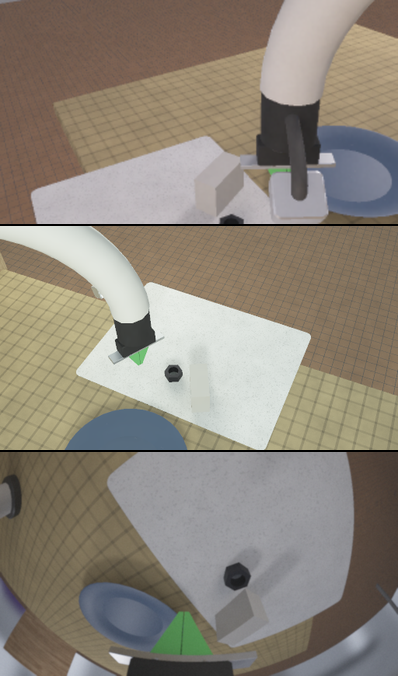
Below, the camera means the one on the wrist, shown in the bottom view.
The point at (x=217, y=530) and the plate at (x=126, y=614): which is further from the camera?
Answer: The plate at (x=126, y=614)
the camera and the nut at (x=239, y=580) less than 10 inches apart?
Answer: Yes
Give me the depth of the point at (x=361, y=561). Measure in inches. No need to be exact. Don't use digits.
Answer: Forty-one inches
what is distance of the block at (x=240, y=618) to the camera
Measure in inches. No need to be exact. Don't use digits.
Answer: Eight inches
